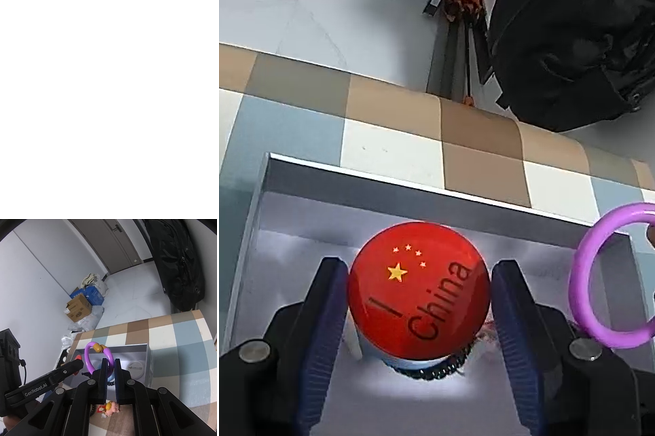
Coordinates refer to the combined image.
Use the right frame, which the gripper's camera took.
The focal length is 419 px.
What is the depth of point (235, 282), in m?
0.12
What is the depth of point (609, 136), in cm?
55.7
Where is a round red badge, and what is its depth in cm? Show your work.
Position in the image: (419, 294)
Edge pixels: (352, 264), (480, 328)
Size in pixels = sqrt((480 - 352)^2 + (328 - 264)^2) = 143 px
True size: about 4.2 cm
Depth = focal length * true size / size in pixels = 419 * 4.2 / 143 = 12.3 cm
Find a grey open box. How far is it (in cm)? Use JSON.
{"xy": [350, 179], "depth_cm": 15.8}
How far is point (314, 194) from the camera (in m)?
0.17
